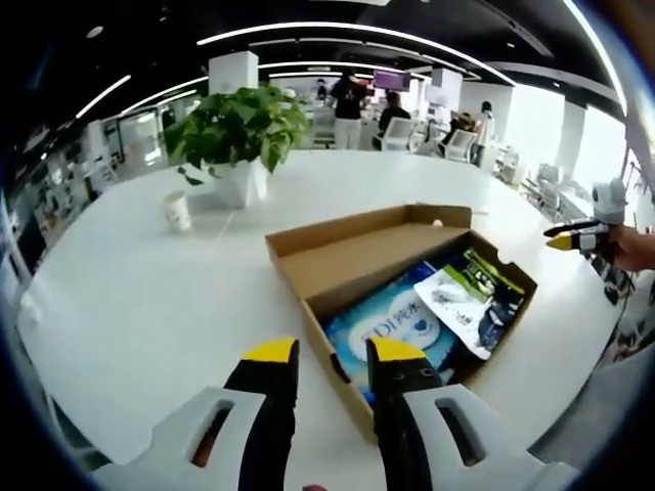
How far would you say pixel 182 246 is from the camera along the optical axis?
0.393 metres

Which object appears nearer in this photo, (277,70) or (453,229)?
(453,229)

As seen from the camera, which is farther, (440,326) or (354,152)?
(354,152)

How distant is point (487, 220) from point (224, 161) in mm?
717

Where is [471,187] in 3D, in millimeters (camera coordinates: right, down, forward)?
(559, -235, 744)

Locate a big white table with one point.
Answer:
(132, 308)

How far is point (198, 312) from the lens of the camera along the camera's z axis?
0.272m

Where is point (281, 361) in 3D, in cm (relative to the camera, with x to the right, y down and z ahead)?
(-2.3, 5.1, 8.4)

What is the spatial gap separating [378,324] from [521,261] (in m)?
0.450

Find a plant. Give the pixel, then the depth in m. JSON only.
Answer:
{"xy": [237, 128], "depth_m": 0.358}

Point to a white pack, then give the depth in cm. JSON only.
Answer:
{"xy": [447, 305], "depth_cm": 21.0}

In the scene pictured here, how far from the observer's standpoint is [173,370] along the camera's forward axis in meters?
0.191

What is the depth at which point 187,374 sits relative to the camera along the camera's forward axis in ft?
0.632

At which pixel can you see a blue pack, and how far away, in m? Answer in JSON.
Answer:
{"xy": [384, 331], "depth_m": 0.215}

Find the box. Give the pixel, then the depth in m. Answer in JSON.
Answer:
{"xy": [350, 388], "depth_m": 0.138}

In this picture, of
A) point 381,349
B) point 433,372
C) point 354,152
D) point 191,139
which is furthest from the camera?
point 354,152

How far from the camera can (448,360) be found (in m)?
0.179

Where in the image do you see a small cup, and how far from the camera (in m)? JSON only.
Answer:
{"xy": [176, 209], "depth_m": 0.387}

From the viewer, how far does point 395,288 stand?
25.1 centimetres

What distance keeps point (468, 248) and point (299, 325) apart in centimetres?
28.3

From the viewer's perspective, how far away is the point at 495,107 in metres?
3.423

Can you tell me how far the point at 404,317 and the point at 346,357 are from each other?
0.077 m

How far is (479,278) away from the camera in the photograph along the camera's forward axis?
24.7cm
